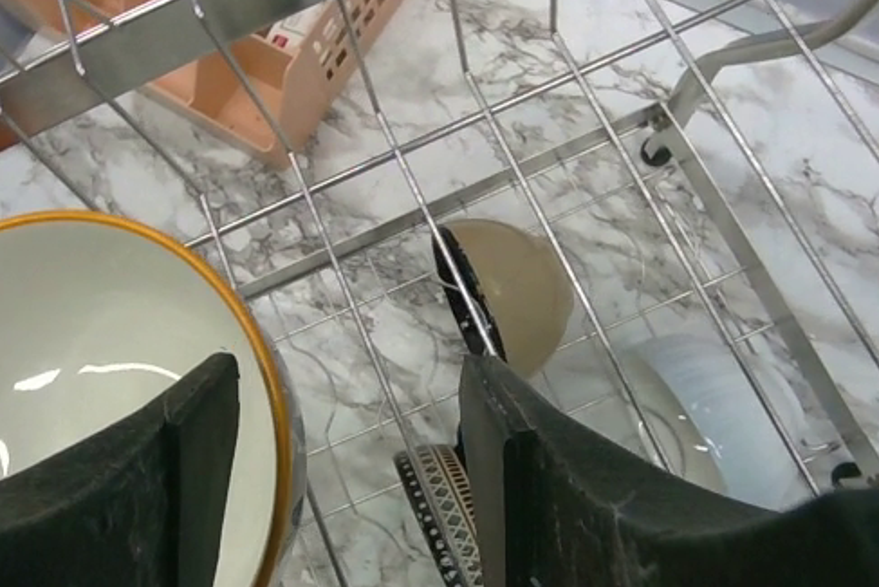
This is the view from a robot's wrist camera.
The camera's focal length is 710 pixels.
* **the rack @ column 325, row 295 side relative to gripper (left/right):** left
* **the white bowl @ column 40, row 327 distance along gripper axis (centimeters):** 2.2
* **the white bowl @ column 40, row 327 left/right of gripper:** left
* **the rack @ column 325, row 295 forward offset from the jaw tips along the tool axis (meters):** 0.260
